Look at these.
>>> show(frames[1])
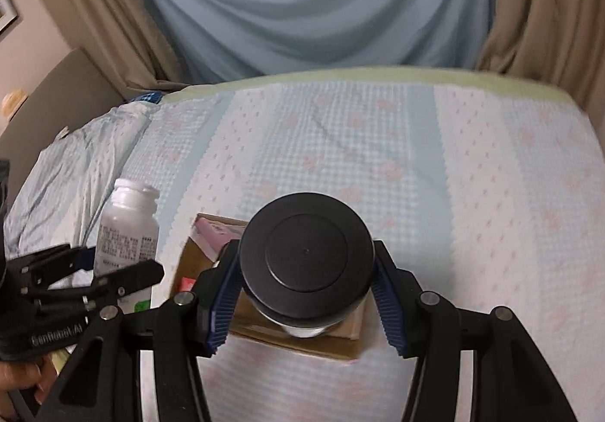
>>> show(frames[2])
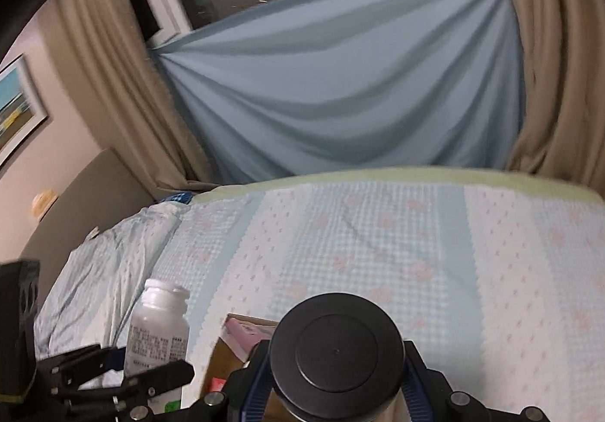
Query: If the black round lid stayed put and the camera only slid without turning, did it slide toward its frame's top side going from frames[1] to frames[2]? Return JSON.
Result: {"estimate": "yes"}
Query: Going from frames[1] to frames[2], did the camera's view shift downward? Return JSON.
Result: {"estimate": "no"}
